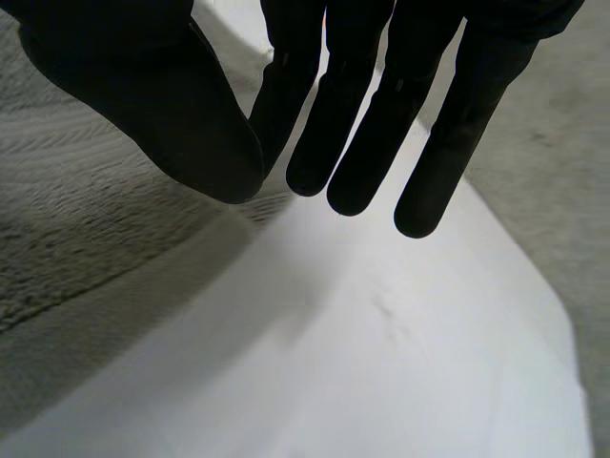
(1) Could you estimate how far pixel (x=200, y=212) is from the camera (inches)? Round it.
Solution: about 8 inches
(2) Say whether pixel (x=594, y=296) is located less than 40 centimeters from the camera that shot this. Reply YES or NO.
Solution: NO
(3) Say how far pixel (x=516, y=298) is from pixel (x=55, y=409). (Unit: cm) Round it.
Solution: about 45 centimeters
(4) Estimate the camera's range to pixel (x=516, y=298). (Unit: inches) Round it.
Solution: about 17 inches
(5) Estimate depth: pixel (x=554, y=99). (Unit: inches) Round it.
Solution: about 19 inches
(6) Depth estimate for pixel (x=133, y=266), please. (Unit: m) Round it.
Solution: about 0.16 meters
